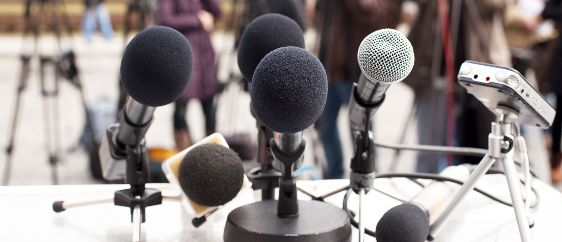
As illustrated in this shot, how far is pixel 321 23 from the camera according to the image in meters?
1.81

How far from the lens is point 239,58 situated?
0.63m

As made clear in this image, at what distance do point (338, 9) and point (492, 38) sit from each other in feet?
1.90

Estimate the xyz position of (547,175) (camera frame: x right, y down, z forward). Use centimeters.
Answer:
(104, 21, 184)

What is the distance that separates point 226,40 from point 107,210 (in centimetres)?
158

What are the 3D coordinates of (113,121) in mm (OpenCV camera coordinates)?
(-767, 2, 2154)

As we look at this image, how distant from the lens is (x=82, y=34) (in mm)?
7562

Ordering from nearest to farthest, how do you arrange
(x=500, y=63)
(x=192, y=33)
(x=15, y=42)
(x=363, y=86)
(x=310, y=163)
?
(x=363, y=86) → (x=500, y=63) → (x=192, y=33) → (x=310, y=163) → (x=15, y=42)

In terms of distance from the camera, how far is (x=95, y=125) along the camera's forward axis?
7.20 ft

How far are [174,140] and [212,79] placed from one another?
1.39ft

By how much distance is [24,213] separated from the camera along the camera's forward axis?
71 cm

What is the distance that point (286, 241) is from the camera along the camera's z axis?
53cm

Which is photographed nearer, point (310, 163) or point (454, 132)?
point (454, 132)

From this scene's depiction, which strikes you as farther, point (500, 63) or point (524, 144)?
point (500, 63)

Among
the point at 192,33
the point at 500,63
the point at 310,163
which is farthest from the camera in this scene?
the point at 310,163

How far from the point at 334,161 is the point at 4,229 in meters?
1.56

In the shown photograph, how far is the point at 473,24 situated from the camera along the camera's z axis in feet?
5.03

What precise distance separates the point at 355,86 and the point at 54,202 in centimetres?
47

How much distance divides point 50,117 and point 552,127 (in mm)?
3378

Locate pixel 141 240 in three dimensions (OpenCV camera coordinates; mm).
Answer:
(-188, 161, 635)

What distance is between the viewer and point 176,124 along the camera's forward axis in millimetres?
2246

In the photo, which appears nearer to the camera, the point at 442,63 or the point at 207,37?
the point at 442,63

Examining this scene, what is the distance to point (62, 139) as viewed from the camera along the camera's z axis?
300cm
